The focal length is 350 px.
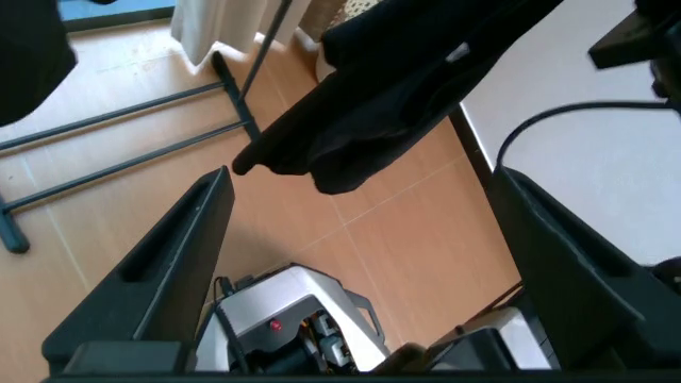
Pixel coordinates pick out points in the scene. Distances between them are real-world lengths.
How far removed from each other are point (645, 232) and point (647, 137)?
1.239 ft

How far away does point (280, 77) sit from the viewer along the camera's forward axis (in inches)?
54.85

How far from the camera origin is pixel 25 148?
3.208 feet

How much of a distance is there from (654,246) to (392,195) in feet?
3.318

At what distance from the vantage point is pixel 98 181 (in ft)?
3.402

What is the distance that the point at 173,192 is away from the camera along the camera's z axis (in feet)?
3.689

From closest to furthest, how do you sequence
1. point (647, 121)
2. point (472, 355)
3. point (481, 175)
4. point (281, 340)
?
point (472, 355) < point (281, 340) < point (647, 121) < point (481, 175)

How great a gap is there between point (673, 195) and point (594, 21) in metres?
0.661

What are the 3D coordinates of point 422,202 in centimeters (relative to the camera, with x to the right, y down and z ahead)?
(40.2, 5.2, 159.4)

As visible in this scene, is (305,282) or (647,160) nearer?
(305,282)

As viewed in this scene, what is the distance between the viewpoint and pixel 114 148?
3.531ft

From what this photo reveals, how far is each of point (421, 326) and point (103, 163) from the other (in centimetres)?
130.7

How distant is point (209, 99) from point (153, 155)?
11.16 inches

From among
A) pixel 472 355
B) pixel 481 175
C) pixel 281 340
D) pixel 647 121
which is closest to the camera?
pixel 472 355

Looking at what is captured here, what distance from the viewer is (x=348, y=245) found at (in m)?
1.378

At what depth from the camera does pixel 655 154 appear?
3.886 feet

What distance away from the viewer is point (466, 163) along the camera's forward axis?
1787 mm

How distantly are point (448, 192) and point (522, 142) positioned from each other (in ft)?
1.292

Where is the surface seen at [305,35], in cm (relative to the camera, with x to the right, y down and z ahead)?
(-12.5, -66.5, 148.1)

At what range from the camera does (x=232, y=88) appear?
126.7 centimetres

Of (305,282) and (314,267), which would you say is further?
(314,267)

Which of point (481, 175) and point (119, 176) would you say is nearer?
point (119, 176)

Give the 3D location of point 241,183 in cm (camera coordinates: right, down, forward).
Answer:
(-33.6, -2.8, 124.2)
